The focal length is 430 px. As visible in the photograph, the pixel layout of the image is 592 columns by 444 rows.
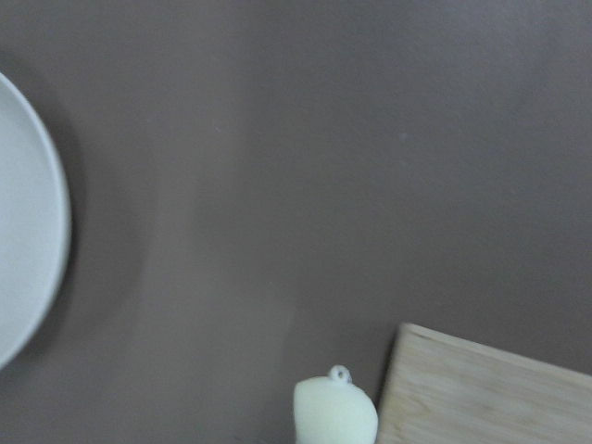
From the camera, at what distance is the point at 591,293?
199mm

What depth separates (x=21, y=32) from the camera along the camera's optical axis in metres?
0.232

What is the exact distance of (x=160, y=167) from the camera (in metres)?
0.224

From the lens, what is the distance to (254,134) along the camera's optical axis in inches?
8.51

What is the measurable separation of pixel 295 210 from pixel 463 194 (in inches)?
3.22

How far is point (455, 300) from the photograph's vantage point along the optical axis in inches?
8.11

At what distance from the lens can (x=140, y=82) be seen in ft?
0.733

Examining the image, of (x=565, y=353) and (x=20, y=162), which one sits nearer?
(x=565, y=353)

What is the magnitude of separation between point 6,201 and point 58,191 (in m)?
0.042

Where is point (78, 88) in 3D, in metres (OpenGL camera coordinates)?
(-0.117, 0.072, -0.228)

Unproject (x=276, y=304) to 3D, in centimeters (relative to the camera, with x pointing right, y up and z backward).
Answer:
(-1.0, -4.2, -21.9)

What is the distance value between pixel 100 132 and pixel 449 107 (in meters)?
0.179

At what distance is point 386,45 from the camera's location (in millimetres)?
205

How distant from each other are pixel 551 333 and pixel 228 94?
7.68 inches

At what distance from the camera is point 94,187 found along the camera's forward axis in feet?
0.755

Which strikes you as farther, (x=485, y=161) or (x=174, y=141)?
(x=174, y=141)

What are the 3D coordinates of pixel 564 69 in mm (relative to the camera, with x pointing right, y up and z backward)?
(123, 70, -195)

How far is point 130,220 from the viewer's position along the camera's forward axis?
22.8 centimetres

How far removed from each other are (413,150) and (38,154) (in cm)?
19.8

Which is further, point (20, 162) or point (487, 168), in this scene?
point (20, 162)

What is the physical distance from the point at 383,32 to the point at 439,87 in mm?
38
